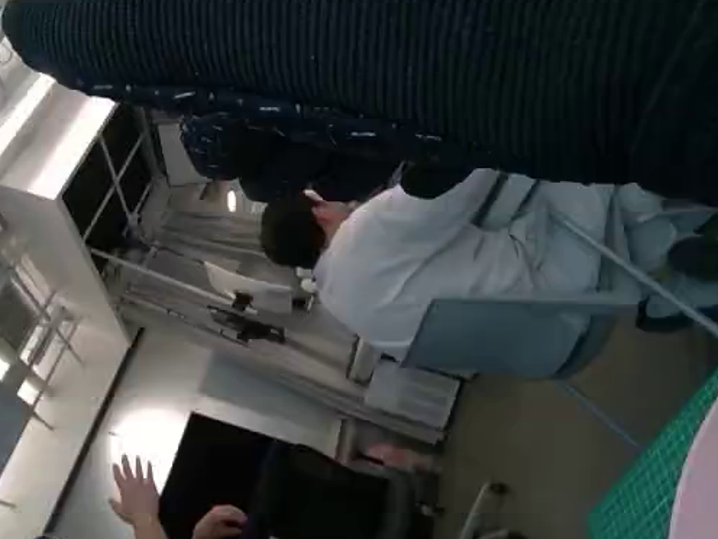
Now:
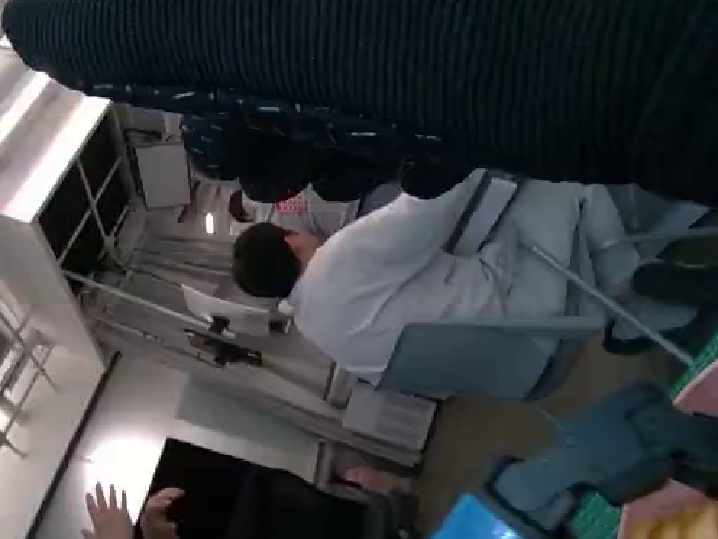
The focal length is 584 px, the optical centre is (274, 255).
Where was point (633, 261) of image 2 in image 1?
[669, 236]
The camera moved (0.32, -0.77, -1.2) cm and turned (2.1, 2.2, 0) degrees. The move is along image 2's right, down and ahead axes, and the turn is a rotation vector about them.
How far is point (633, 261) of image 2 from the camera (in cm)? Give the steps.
In image 1: (669, 236)
Lens distortion: small
Without the rotation = (669, 236) rotated by (-2.1, -2.2, 0) degrees = (637, 258)
Disparity in x = 637 − 633 = 4 px, too small to triangulate
Depth ≈ 122.5 cm
